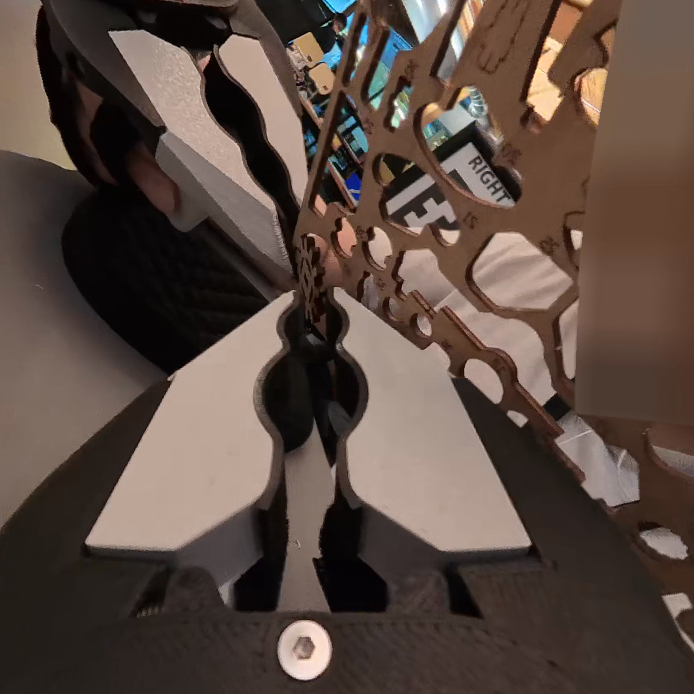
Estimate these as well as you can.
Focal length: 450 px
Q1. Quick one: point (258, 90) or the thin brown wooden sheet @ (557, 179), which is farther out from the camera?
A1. point (258, 90)

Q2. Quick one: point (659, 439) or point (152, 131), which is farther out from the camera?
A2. point (152, 131)

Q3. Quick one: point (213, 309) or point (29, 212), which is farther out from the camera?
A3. point (213, 309)

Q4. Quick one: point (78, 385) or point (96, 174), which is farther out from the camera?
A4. point (96, 174)

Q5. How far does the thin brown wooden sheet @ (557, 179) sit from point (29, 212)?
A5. about 21.1 cm

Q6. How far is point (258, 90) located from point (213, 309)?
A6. about 12.1 cm

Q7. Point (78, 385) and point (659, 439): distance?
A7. about 17.6 cm

